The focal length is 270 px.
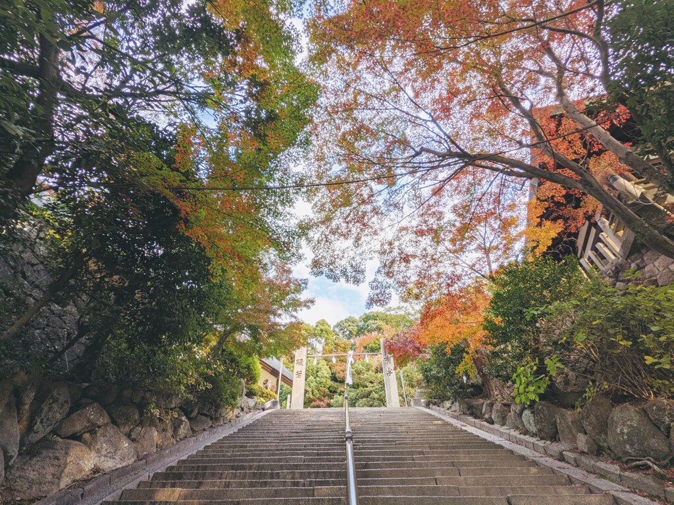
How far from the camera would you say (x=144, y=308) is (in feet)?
13.8

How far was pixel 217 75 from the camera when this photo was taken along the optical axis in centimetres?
491

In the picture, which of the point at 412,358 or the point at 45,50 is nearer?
the point at 45,50

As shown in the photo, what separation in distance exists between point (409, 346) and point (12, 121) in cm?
1168

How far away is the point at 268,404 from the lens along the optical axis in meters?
12.3

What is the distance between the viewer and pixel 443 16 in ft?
14.9

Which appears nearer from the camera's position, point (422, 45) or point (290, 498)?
point (290, 498)

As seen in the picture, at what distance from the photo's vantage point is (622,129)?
298 inches

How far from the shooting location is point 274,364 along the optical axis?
20.2 meters

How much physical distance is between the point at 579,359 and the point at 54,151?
7698 millimetres

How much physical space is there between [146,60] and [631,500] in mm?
7525

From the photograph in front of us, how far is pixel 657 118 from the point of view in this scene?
282 cm

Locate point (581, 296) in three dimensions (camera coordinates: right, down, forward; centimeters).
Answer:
(371, 66, 411)

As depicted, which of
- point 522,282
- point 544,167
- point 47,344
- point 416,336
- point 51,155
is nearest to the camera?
point 51,155

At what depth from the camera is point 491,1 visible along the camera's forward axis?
4512 millimetres

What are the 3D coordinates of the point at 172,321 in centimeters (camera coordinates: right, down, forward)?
(-261, 109, 430)

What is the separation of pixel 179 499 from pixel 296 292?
6379 millimetres

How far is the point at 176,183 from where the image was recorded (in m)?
4.00

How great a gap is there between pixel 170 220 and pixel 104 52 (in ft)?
6.88

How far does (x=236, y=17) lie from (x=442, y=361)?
10.9 m

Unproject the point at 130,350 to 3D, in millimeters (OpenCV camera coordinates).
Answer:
(-3321, 1584, 4359)

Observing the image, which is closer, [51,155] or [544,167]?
[51,155]

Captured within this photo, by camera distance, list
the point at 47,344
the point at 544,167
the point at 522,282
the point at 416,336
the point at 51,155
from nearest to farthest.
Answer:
1. the point at 51,155
2. the point at 47,344
3. the point at 522,282
4. the point at 544,167
5. the point at 416,336
